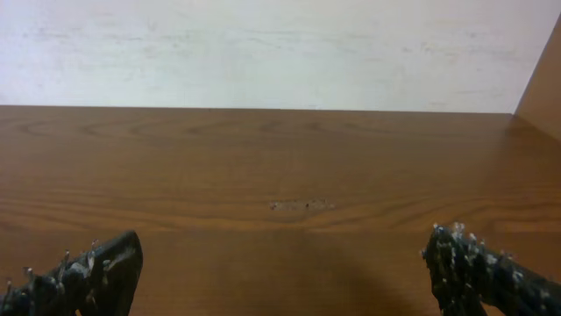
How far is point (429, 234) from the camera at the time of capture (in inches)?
12.60

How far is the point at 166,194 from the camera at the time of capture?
0.370 metres

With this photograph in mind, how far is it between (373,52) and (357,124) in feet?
0.471

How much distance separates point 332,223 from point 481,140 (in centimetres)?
37.2

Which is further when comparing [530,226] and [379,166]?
[379,166]

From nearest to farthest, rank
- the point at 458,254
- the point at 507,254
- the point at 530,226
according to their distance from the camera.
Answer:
the point at 458,254 → the point at 507,254 → the point at 530,226

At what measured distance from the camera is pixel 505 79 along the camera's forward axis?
587 millimetres

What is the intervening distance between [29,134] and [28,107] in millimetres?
147

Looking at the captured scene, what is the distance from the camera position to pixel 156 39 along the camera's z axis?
1.756ft

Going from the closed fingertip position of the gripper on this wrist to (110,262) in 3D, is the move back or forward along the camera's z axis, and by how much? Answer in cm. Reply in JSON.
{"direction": "back", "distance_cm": 1.8}

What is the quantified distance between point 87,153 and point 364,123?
492 millimetres

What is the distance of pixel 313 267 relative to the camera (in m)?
0.282

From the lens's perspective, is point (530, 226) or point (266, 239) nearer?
point (266, 239)

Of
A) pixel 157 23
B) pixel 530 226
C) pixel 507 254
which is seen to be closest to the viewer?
pixel 507 254

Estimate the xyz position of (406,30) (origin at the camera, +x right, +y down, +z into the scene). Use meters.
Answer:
(0.243, -0.239, 0.534)

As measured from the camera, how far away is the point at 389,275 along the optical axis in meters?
0.276

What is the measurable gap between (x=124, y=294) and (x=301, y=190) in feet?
1.016

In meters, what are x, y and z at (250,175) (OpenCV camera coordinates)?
(-0.040, 0.028, 0.410)

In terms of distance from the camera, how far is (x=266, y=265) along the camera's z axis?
28.3 cm

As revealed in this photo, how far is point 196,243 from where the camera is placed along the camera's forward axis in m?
0.304

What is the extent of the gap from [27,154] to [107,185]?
0.179 m

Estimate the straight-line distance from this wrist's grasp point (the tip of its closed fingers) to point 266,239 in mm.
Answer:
224

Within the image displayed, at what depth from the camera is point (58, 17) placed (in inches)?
20.27

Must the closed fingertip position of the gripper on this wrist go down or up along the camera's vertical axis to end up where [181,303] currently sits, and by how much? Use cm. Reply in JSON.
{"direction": "down", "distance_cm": 9.4}

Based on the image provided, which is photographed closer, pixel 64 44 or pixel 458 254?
pixel 458 254

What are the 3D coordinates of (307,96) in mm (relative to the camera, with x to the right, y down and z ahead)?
(62, -125, 598)

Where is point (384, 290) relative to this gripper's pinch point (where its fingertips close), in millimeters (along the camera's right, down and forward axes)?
(99, 89, 167)
